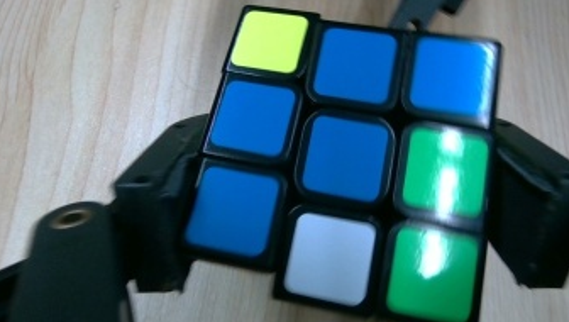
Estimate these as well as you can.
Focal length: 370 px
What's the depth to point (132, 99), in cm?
15.2 cm

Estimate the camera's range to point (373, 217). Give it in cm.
6.2 cm

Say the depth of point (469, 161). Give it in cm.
6.1 cm

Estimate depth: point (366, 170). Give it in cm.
6.4 cm

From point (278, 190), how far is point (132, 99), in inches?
4.3 in

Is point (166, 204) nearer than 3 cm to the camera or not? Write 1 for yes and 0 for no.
0

